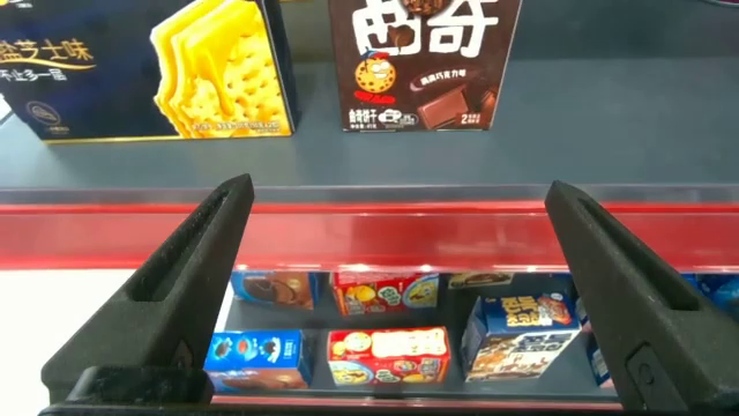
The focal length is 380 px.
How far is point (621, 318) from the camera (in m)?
0.087
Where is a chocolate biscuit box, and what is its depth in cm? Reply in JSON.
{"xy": [422, 64], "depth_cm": 18.6}
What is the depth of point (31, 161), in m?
0.210
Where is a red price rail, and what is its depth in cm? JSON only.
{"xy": [393, 236], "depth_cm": 19.1}
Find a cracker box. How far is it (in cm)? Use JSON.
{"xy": [173, 69], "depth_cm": 19.3}
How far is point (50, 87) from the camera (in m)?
0.195
